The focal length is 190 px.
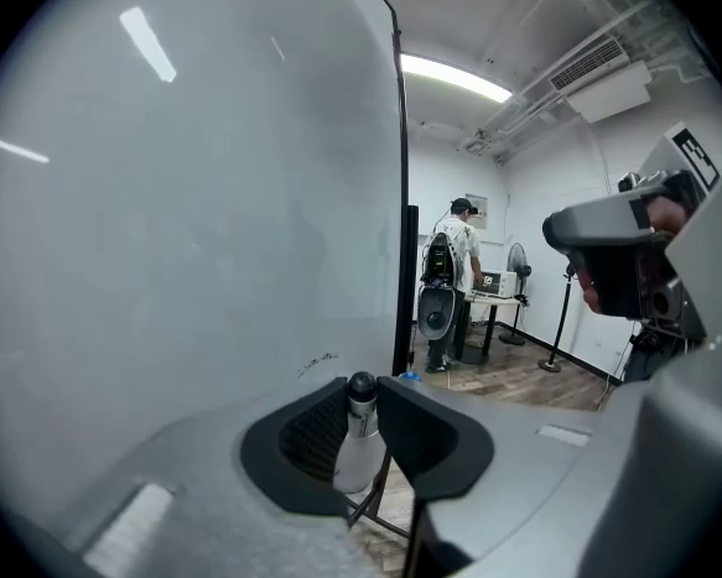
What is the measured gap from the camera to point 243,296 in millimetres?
104

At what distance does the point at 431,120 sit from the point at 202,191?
138.06 inches

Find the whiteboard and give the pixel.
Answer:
(188,220)

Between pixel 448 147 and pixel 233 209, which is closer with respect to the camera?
pixel 233 209

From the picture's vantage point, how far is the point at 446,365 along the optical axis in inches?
75.86

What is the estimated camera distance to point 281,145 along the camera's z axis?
0.106m

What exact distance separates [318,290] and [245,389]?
94 millimetres

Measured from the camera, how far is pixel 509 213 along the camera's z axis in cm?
286.0

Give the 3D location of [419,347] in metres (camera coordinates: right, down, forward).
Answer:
(0.769, 0.772, 2.354)

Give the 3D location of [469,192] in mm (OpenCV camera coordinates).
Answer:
(1943, -1726, 2841)

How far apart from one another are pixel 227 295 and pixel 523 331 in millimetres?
3787

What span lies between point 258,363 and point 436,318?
1683mm

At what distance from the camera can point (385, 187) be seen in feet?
0.741

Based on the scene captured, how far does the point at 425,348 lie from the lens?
2.320m

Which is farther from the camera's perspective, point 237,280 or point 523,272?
point 523,272

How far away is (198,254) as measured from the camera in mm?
80

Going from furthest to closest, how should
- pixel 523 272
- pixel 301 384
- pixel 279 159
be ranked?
pixel 523 272 → pixel 301 384 → pixel 279 159

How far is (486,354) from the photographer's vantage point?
2.062 meters
